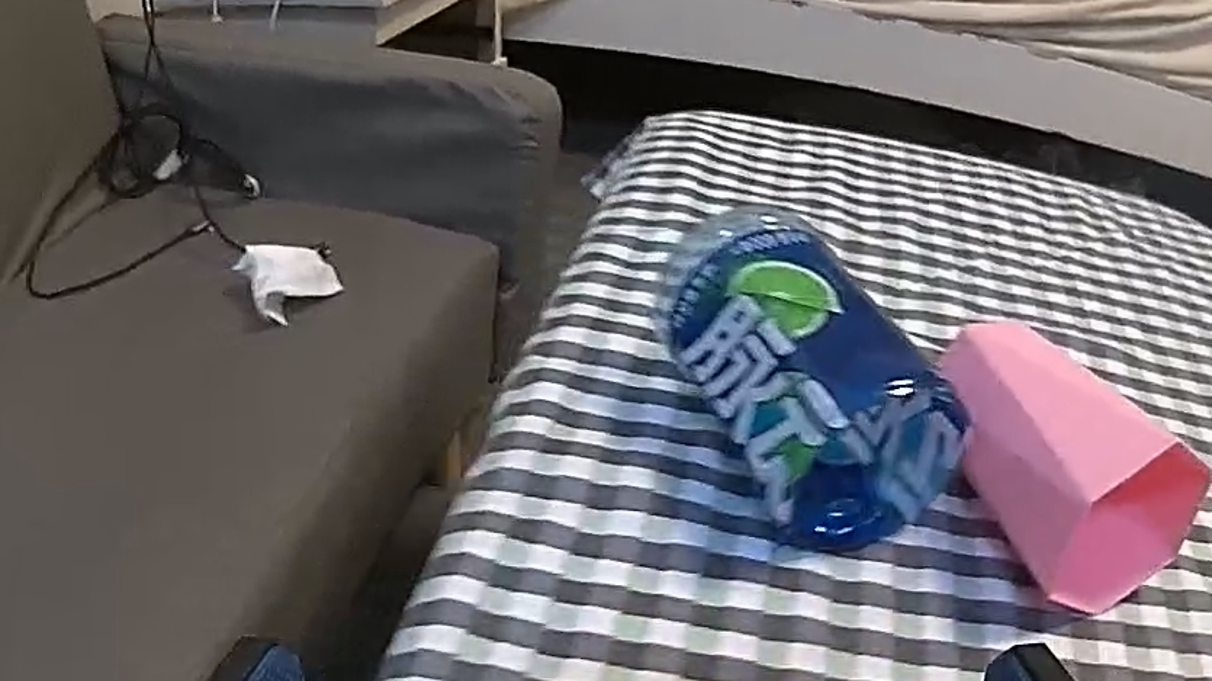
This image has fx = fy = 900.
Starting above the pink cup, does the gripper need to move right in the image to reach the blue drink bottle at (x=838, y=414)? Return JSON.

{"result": "no"}

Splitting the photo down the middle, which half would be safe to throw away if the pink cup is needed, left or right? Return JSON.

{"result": "left"}

